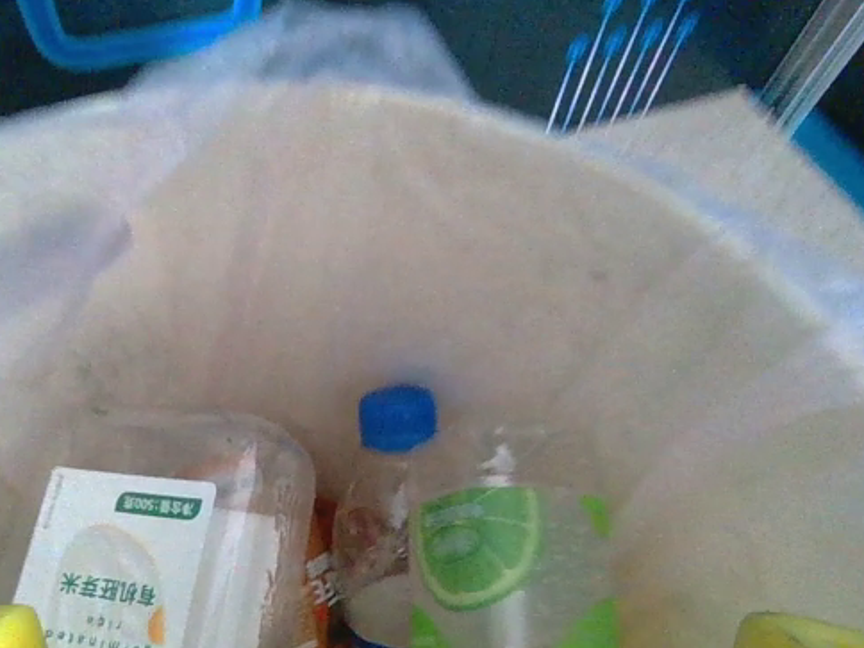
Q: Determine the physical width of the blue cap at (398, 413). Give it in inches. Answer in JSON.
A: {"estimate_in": 1.2}
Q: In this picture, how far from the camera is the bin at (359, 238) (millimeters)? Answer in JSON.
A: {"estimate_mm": 214}
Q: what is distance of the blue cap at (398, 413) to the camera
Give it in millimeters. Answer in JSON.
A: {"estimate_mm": 265}
